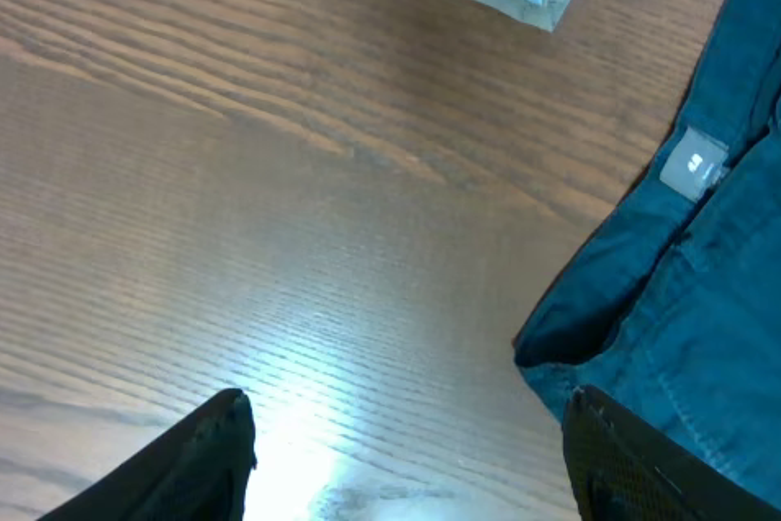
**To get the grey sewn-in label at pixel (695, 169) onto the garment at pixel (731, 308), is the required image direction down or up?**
Down.

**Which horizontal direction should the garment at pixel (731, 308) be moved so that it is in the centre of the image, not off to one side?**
Left.

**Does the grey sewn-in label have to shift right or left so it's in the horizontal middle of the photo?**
Left.

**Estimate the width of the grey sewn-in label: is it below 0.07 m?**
Yes.

